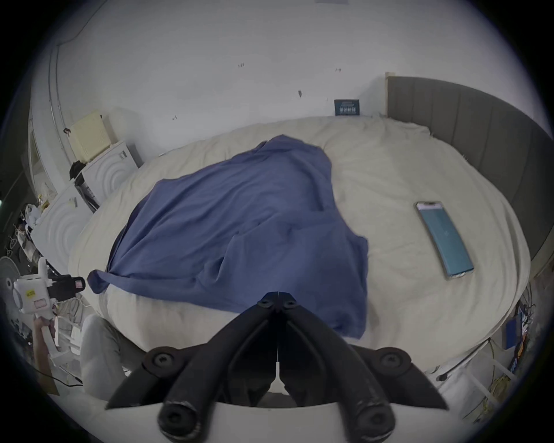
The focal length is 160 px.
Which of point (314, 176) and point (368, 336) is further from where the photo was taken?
point (314, 176)

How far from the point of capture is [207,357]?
4.3 cm

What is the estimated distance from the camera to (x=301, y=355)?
0.063 metres

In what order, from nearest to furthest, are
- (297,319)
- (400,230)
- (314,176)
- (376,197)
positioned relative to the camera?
(297,319)
(400,230)
(376,197)
(314,176)

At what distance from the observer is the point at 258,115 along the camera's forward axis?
38.80 inches

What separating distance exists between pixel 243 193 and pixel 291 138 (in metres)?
0.263

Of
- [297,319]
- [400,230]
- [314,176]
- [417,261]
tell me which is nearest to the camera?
[297,319]

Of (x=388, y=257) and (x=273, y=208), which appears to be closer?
(x=388, y=257)

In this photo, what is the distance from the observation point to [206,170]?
0.481 meters

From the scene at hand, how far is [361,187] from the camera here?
1.026ft

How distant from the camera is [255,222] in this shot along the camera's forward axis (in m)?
0.285

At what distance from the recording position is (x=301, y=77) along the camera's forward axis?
2.539 ft

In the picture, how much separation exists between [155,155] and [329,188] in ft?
5.517

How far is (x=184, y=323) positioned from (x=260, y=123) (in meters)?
1.189

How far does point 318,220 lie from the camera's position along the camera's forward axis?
0.241 meters

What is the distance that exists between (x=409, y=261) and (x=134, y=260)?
0.520 m

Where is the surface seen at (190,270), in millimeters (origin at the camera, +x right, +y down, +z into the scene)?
(-143, 80, 239)

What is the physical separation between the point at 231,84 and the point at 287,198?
1065 mm

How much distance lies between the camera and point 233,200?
0.344m

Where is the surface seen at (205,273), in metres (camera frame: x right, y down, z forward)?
(-0.100, 0.073, 0.210)

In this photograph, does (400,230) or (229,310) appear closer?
(229,310)

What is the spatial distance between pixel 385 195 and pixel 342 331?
0.875 feet

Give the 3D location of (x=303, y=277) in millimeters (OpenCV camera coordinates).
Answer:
(31, 65, 183)
